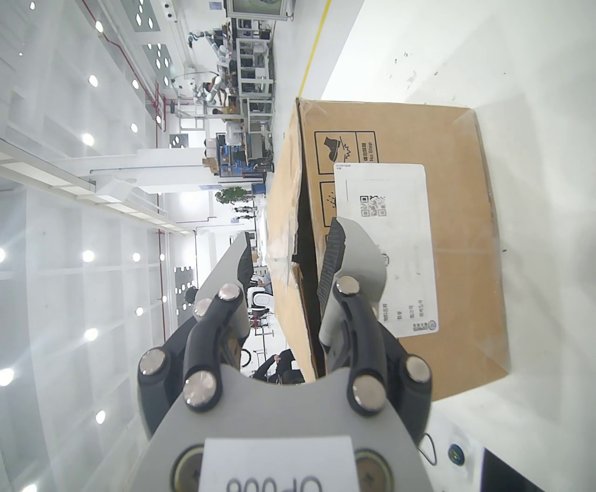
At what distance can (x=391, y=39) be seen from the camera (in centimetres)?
25.4

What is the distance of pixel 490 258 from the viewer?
16.3 cm

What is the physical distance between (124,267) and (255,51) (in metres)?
6.389

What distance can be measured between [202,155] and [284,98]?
3073 mm

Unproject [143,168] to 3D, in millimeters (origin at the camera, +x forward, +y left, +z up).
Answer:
(5608, 3717, 1740)

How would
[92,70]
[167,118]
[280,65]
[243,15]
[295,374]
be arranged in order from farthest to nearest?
[167,118] > [92,70] > [280,65] > [243,15] > [295,374]

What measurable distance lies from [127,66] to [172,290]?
6.749m

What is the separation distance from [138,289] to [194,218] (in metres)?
2.751

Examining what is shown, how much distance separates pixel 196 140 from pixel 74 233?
3745 mm

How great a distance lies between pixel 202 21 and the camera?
14.509 ft

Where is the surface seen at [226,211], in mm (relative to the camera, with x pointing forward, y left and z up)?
(7527, 2138, 848)

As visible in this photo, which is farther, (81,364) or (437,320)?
(81,364)

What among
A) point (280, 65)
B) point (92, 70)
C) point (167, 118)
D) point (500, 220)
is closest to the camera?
point (500, 220)

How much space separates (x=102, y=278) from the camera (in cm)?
549.7

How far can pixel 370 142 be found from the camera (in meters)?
0.166

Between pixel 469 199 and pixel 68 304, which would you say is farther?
pixel 68 304

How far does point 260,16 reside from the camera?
2.755 metres

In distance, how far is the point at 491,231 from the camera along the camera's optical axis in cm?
16.4

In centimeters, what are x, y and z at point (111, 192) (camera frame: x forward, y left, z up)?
(499.7, 406.5, 101.8)

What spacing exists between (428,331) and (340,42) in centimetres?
217.5

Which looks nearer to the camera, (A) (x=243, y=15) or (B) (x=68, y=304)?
(A) (x=243, y=15)

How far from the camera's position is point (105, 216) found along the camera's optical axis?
5.703 m

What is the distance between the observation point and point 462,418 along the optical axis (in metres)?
0.192
